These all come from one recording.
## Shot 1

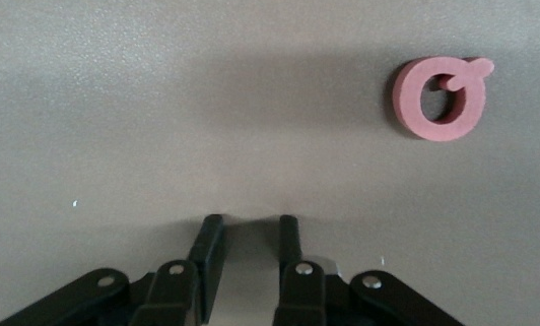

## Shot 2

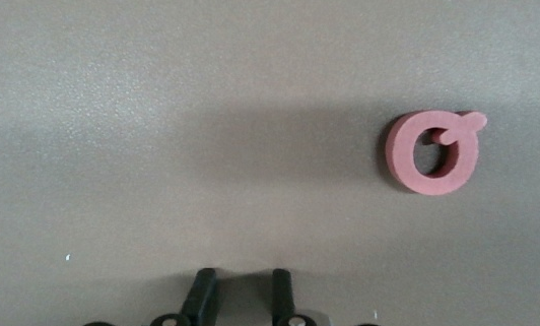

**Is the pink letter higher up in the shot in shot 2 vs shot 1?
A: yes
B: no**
B

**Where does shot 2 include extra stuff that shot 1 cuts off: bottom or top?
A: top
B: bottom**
A

